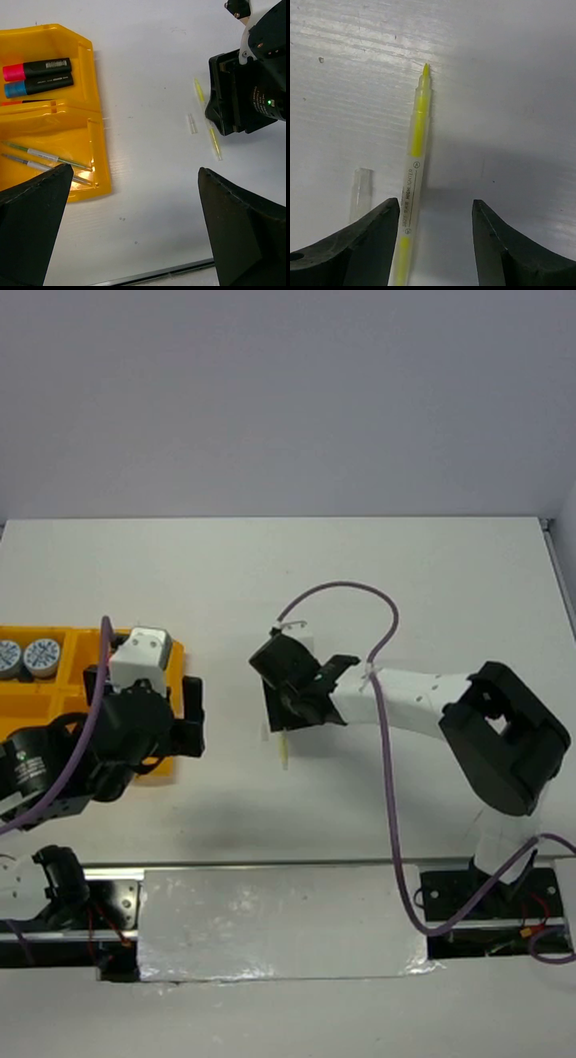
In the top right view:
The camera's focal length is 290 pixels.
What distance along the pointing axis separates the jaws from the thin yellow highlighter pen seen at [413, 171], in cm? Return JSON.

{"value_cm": 2.1}

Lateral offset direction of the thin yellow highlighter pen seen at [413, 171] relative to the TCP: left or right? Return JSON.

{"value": "left"}

